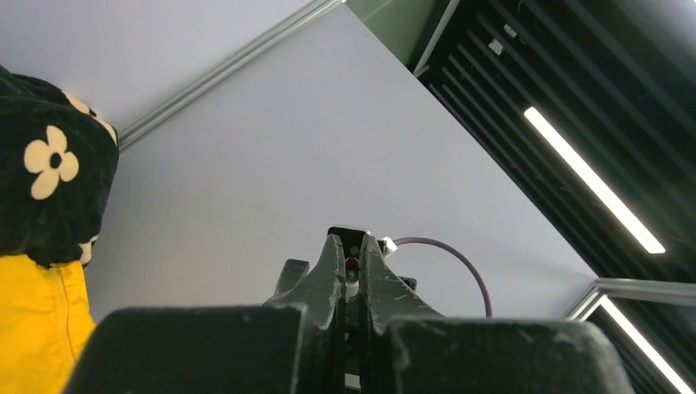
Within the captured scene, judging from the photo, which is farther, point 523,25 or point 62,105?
point 523,25

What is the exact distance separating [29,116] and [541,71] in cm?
306.2

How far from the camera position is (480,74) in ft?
10.63

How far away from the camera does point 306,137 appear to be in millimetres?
896

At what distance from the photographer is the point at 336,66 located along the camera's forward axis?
3.077 ft

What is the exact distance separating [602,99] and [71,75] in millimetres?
2898

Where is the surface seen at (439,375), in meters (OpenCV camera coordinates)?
(0.007, 0.015, 0.030)

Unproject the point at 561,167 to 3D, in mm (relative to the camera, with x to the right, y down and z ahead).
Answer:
(1765, -248, 2988)

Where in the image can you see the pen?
(351, 286)

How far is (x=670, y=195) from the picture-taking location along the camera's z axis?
2.31 m

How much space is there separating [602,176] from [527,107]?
78.6cm

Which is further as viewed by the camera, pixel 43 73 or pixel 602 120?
pixel 602 120

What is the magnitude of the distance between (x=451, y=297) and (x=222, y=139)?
68.3cm

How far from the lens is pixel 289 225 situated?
854 mm

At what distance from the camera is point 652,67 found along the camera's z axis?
6.744 feet

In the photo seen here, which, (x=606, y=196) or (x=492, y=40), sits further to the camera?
(x=492, y=40)

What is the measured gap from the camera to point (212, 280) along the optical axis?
0.82 meters

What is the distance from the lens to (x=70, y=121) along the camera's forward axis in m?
0.56
